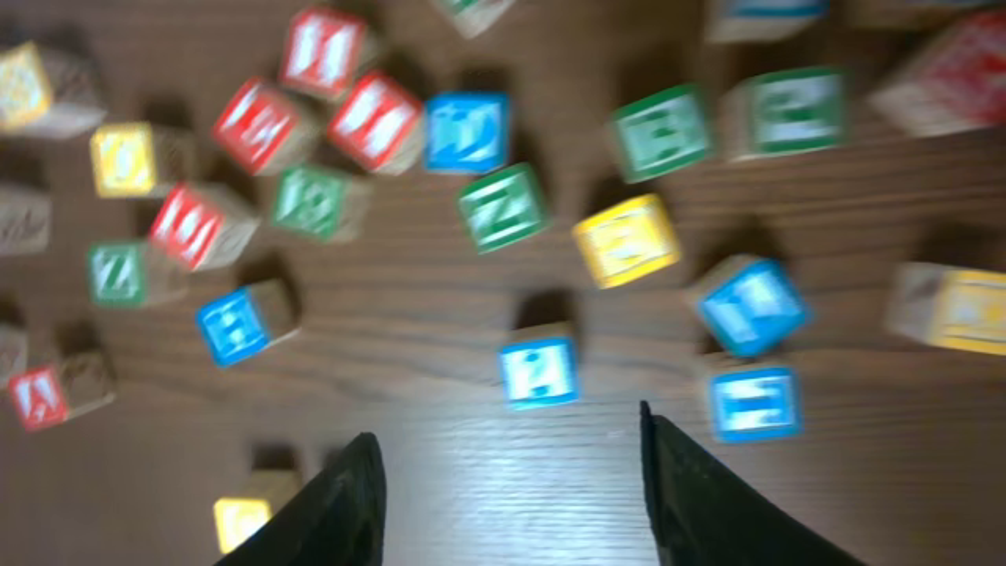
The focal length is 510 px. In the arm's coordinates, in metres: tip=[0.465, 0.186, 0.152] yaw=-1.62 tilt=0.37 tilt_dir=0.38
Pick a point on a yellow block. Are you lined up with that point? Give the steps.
Yellow block: at (969, 321)
Spot straight below the gripper: (548, 333)
Error right in the picture ≈ 0.161 m
Error up in the picture ≈ 0.011 m
Picture right, in the arm's axes = (cos(yaw), sin(yaw)) = (cos(-1.62), sin(-1.62)) = (-0.049, -0.999)
Picture up, in the arm's axes = (-sin(yaw), cos(yaw)) = (0.999, -0.049)
Move = error right × picture right + error up × picture up = 0.161 × (-0.049, -0.999) + 0.011 × (0.999, -0.049) = (0.003, -0.161) m
Goal = tip + move = (0.465, 0.186) + (0.003, -0.161) = (0.468, 0.025) m
Length of the move = √(0.003² + (-0.161)²) = 0.161 m
Lined up (within 0.02 m)? 0.161 ≥ 0.02, so no
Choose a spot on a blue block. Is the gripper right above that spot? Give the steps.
Blue block: at (466, 115)
Spot straight below the gripper: (548, 333)
Error right in the picture ≈ -0.035 m
Error up in the picture ≈ 0.091 m
Picture right, in the arm's axes = (cos(yaw), sin(yaw)) = (cos(-1.62), sin(-1.62)) = (-0.049, -0.999)
Picture up, in the arm's axes = (-sin(yaw), cos(yaw)) = (0.999, -0.049)
Move = error right × picture right + error up × picture up = -0.035 × (-0.049, -0.999) + 0.091 × (0.999, -0.049) = (0.093, 0.031) m
Goal = tip + move = (0.465, 0.186) + (0.093, 0.031) = (0.558, 0.217) m
Length of the move = √(0.093² + 0.031²) = 0.098 m
Lined up (within 0.02 m)? 0.098 ≥ 0.02, so no
